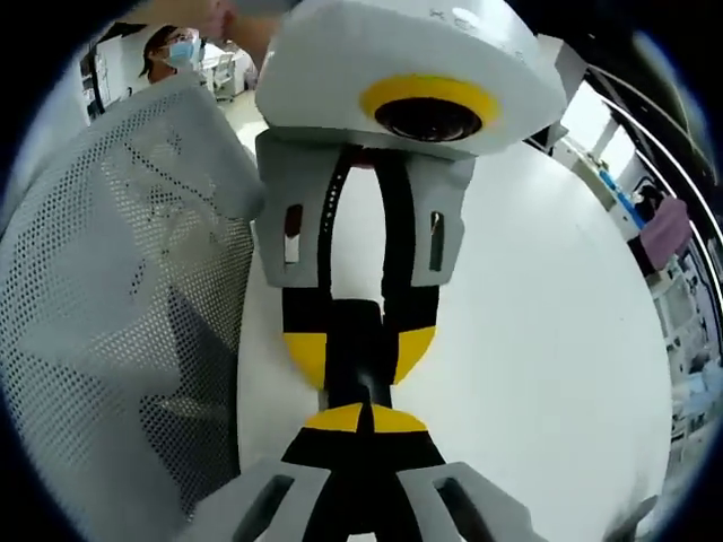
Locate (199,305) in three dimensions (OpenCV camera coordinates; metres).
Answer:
(-0.118, 0.012, 0.143)

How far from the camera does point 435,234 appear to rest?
0.109 meters

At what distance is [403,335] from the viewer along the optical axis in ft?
0.407

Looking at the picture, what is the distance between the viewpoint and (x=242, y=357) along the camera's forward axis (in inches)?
5.59

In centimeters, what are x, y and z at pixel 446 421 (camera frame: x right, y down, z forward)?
(5.9, 9.3, 14.2)

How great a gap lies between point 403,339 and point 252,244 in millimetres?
156

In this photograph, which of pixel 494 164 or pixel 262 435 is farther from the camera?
pixel 494 164

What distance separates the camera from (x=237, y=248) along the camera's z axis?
18.5cm

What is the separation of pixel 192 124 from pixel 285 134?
0.528ft

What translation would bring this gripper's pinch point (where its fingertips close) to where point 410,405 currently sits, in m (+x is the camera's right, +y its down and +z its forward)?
(0.021, 0.023, 0.017)

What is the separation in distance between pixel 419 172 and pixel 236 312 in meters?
0.160

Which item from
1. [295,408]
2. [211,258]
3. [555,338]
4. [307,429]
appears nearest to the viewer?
[307,429]

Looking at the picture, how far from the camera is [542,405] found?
153mm

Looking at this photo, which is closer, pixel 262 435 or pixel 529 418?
pixel 262 435

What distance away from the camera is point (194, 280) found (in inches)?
5.66

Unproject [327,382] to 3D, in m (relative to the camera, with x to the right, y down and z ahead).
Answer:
(-0.022, 0.056, 0.135)

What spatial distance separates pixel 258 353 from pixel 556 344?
28.0 cm

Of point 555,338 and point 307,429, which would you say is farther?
point 555,338

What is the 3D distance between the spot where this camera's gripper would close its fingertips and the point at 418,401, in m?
0.039

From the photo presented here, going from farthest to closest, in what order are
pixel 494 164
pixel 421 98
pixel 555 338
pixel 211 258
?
pixel 494 164 → pixel 555 338 → pixel 211 258 → pixel 421 98

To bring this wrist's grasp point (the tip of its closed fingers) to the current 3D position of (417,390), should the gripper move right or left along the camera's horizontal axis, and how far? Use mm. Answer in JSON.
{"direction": "right", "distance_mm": 26}

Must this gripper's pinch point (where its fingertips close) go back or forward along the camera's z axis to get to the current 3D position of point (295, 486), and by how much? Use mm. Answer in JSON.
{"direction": "back", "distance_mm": 83}

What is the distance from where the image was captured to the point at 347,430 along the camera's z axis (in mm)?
79

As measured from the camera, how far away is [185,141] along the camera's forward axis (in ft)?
0.420

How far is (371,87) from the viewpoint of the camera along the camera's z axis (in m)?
0.035

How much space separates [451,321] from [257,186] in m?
0.227

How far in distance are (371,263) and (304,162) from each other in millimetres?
124
